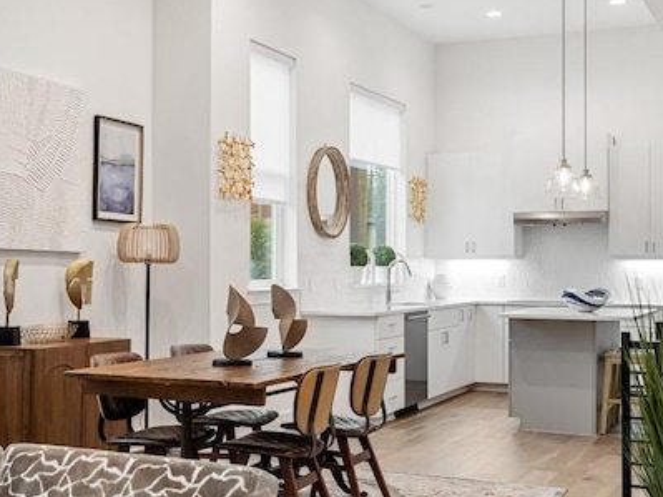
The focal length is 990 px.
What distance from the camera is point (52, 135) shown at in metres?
5.63

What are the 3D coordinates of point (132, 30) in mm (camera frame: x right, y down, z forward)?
(-1295, -1414, 6426)

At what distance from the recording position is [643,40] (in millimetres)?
9734

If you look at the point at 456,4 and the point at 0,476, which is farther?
the point at 456,4

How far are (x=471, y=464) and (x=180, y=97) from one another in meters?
3.01

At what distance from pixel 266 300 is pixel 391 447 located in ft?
4.42

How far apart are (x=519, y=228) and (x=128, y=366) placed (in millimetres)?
6191

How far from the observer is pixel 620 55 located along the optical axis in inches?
386

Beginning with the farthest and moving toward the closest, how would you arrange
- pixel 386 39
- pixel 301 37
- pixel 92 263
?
pixel 386 39 → pixel 301 37 → pixel 92 263

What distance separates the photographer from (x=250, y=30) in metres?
6.94

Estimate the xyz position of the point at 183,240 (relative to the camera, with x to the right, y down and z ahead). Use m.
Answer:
(-0.97, -0.05, 6.51)

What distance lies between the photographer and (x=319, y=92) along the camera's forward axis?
7.95 meters

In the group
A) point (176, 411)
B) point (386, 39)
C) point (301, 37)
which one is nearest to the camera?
point (176, 411)

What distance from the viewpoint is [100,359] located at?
188 inches

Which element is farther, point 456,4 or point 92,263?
point 456,4

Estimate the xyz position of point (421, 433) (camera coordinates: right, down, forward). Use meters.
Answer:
(0.67, 1.38, 7.44)

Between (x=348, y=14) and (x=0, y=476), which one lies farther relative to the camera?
(x=348, y=14)

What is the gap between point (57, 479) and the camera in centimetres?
221

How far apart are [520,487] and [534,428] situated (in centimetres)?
196

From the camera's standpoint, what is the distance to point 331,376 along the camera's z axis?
4.40 meters

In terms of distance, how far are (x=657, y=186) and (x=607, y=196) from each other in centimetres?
45

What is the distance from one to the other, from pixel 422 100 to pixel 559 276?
224 cm

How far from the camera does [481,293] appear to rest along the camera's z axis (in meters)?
10.4
